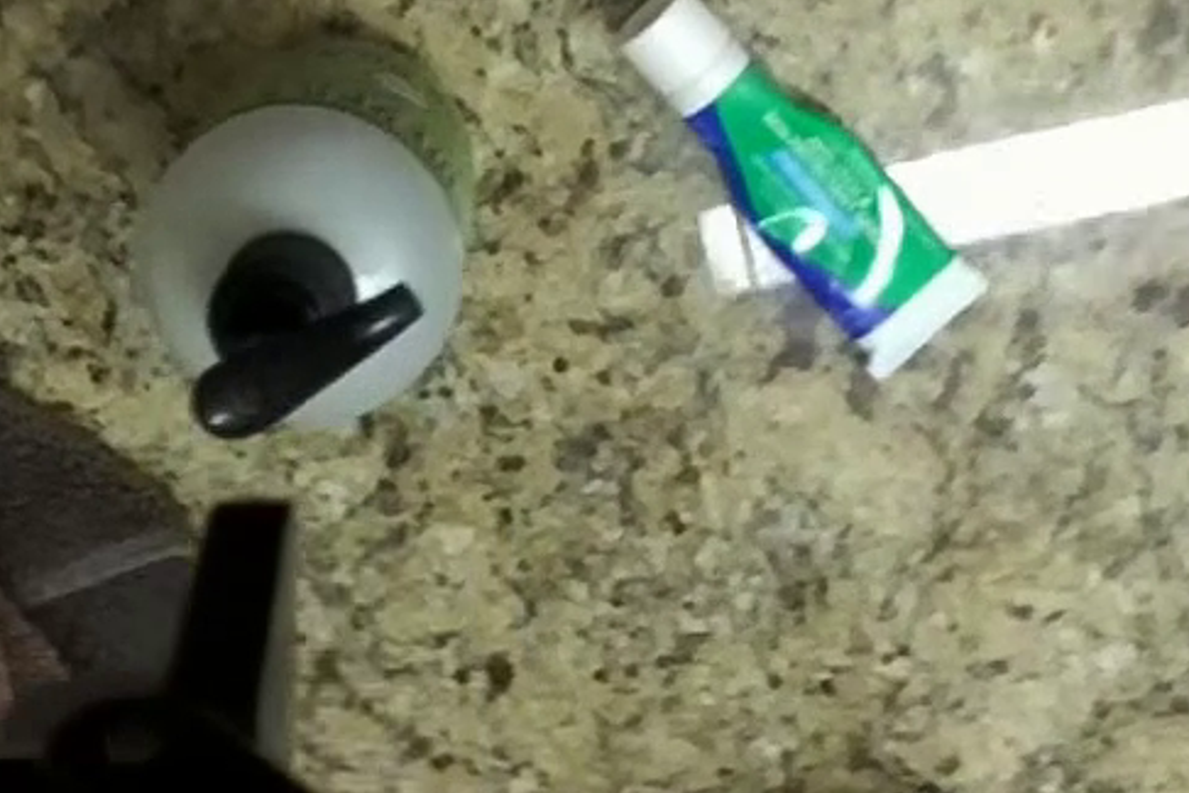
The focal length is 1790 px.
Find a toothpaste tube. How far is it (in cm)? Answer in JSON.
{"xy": [825, 209], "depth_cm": 45.6}
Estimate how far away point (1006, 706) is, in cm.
52.0
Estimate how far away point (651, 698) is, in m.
0.525
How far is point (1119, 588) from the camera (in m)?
0.506
